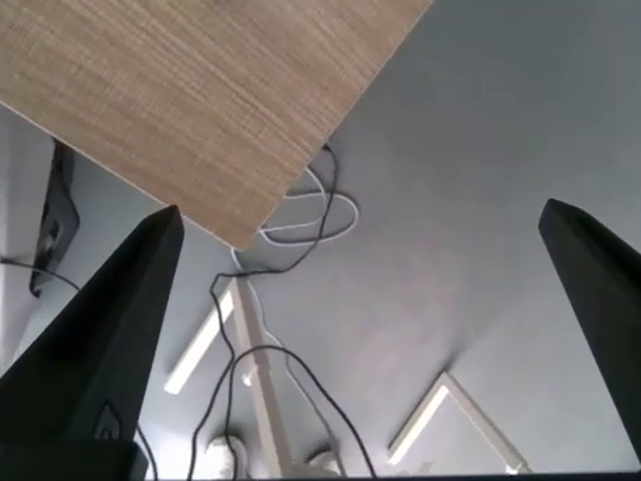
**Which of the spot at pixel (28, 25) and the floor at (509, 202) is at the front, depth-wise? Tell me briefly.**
The spot at pixel (28, 25).

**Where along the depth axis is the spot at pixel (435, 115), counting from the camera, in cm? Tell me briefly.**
About 104.1cm from the camera.

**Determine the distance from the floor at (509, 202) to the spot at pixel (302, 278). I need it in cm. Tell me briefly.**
Around 57.4cm.

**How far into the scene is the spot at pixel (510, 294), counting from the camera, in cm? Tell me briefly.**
129.0cm from the camera.

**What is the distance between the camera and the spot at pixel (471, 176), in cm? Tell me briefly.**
Approximately 112.6cm.

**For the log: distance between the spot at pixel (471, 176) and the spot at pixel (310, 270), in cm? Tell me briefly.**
45.8cm or so.

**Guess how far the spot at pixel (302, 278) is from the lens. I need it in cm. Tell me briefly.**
About 108.6cm.

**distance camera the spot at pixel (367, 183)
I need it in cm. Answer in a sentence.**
That's 105.2cm.

